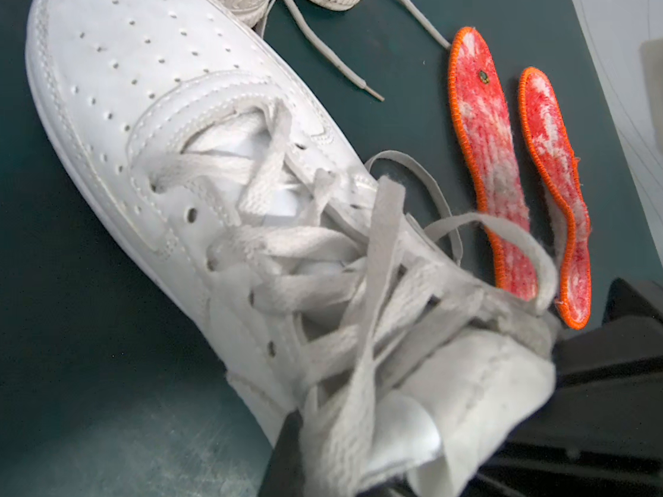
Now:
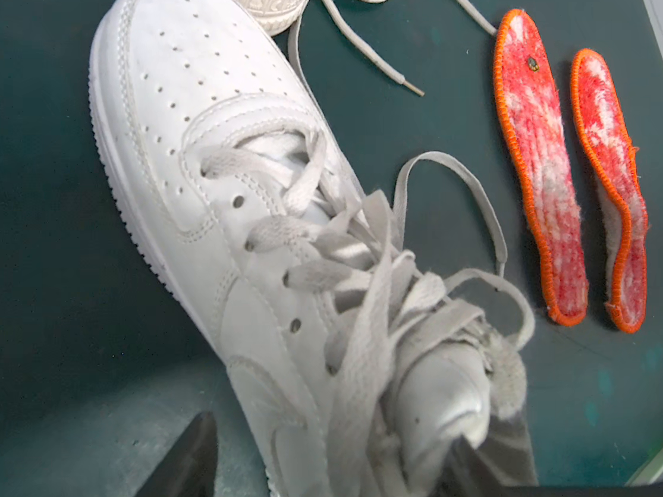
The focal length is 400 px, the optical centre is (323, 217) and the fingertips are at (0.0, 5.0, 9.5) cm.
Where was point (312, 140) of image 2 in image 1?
[272, 114]
